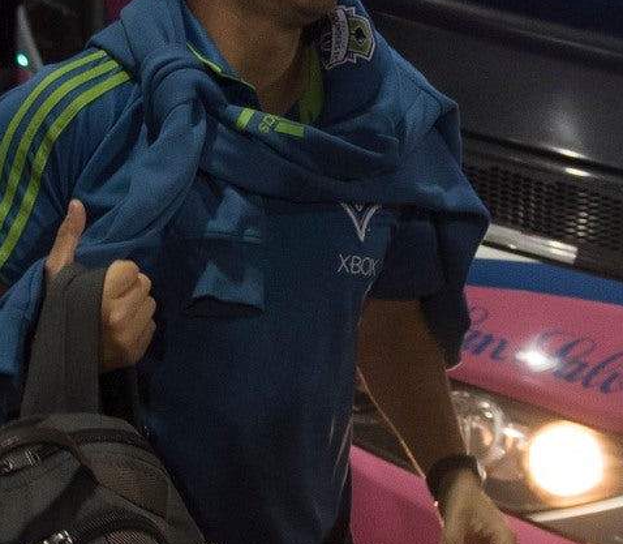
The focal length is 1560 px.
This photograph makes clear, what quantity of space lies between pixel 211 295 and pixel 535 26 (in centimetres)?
152

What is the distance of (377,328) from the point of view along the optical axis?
2.09 m

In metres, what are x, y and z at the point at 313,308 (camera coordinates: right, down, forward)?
(0.00, 0.04, 1.79)

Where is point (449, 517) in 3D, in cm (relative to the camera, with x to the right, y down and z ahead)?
(18, 32, 203)

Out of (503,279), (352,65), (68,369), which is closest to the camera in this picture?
(68,369)

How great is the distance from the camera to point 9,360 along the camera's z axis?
5.23ft

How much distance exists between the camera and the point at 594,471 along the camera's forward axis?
8.72 feet

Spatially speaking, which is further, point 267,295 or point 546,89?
point 546,89

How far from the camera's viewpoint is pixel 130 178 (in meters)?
1.69

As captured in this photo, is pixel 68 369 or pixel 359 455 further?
pixel 359 455

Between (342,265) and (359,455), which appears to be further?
(359,455)

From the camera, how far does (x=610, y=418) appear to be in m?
2.63

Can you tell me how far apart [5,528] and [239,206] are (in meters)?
0.46

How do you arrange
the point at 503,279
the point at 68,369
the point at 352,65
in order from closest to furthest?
the point at 68,369 → the point at 352,65 → the point at 503,279

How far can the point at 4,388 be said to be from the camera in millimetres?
1643

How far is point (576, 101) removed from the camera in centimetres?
292

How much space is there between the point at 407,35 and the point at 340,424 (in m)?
1.34

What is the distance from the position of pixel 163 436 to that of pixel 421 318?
45 centimetres

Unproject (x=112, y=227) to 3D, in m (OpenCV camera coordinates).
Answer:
(-0.21, -0.05, 1.64)

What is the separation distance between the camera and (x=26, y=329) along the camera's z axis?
1.61 meters

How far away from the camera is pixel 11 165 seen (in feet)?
5.60

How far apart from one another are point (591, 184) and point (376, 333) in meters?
0.88

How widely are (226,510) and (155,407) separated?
0.49 feet
